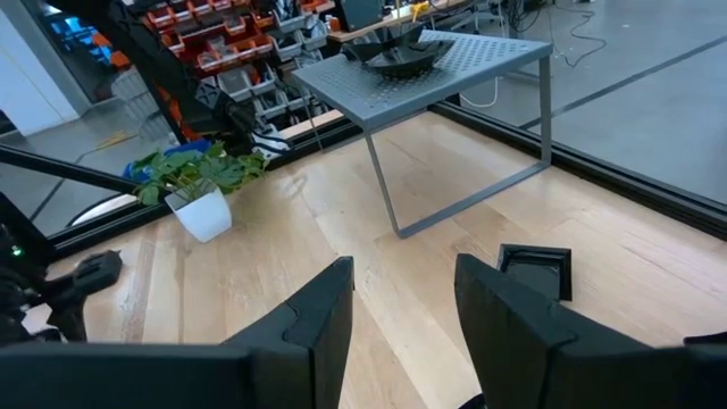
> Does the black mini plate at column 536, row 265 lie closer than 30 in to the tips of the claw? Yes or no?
yes
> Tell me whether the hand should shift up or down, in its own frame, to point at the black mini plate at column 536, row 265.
down
